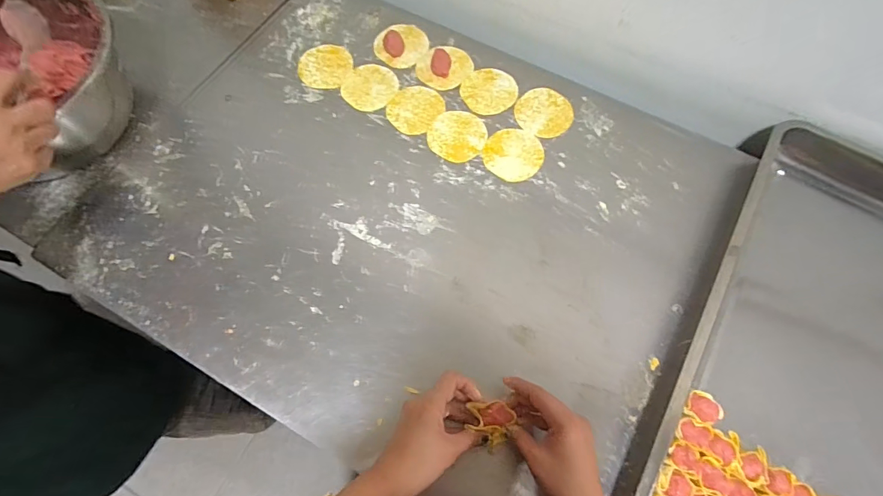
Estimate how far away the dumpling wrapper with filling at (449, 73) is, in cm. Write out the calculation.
Endpoints: (415, 68), (474, 68)
Real size ≈ 9.0 cm
Apparent size = 474 - 415 = 59 px
Focal length ≈ 430 px
Distance from the camera = focal length * real size / apparent size = 430 * 9.0 / 59 = 65.6 cm
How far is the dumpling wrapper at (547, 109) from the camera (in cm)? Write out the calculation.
Endpoints: (513, 112), (574, 113)
Real size ≈ 9.0 cm
Apparent size = sqrt((574 - 513)^2 + (113 - 112)^2) = 61 px
Distance from the camera = focal length * real size / apparent size = 430 * 9.0 / 61 = 63.4 cm
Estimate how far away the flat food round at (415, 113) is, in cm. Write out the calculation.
Endpoints: (433, 89), (397, 130)
Real size ≈ 8.0 cm
Apparent size = sqrt((433 - 397)^2 + (130 - 89)^2) = 55 px
Distance from the camera = focal length * real size / apparent size = 430 * 8.0 / 55 = 62.5 cm
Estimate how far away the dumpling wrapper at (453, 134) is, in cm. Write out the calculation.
Endpoints: (426, 136), (488, 136)
Real size ≈ 8.8 cm
Apparent size = 488 - 426 = 62 px
Distance from the camera = focal length * real size / apparent size = 430 * 8.8 / 62 = 61.0 cm
